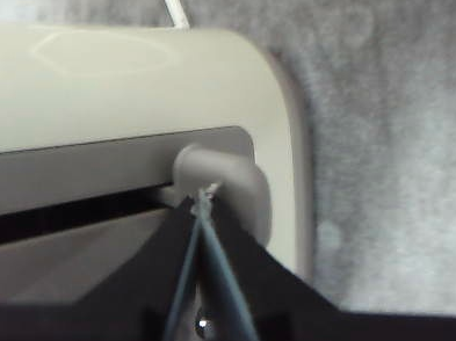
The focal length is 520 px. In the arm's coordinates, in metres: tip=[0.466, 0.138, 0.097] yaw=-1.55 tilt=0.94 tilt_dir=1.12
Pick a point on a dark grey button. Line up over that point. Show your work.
Dark grey button: pixel (222, 176)
Going straight down, the gripper lands at: (249, 201)
Gap right in the picture ≈ -0.004 m
Gap up in the picture ≈ 0.007 m
Picture right, in the arm's axes = (cos(yaw), sin(yaw)) = (cos(-1.55), sin(-1.55)) = (0.021, -1.000)
Picture up, in the arm's axes = (-sin(yaw), cos(yaw)) = (1.000, 0.021)
Move = gap right × picture right + gap up × picture up = -0.004 × (0.021, -1.000) + 0.007 × (1.000, 0.021) = (0.007, 0.004) m
New position = tip + move = (0.466, 0.138) + (0.007, 0.004) = (0.473, 0.142) m
Length of the move = √(0.007² + 0.004²) = 0.008 m
Lined up already (within 0.02 m)? 0.008 < 0.02, so yes
